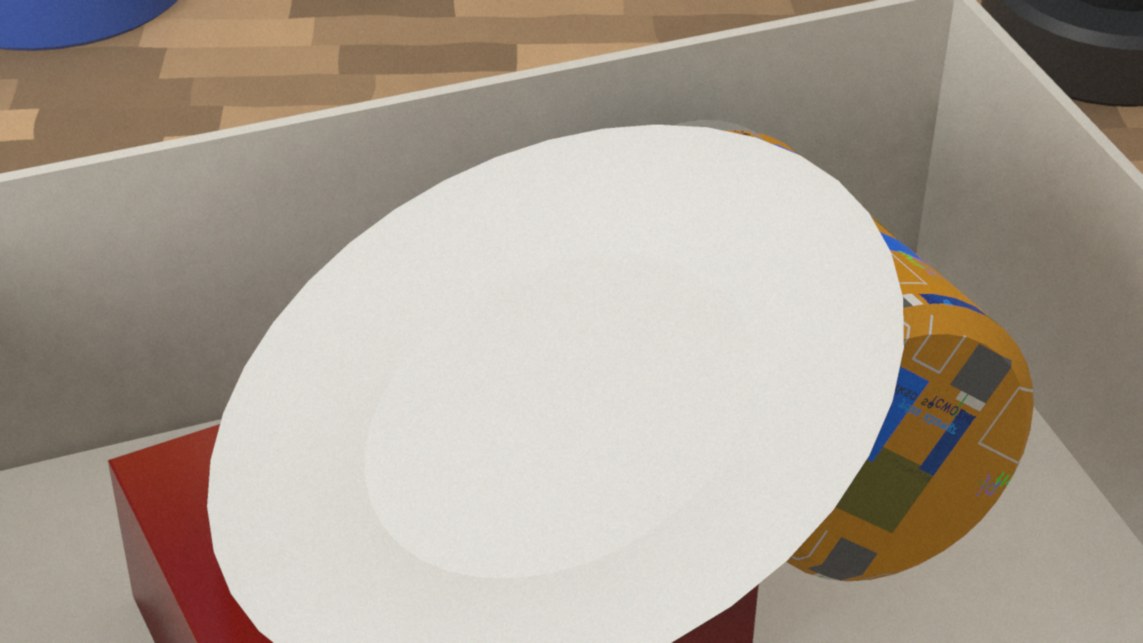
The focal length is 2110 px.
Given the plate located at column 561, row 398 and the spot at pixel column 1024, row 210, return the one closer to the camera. The plate located at column 561, row 398.
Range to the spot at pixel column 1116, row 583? 68.0 cm.
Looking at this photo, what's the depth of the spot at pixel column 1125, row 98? 88.1 cm.
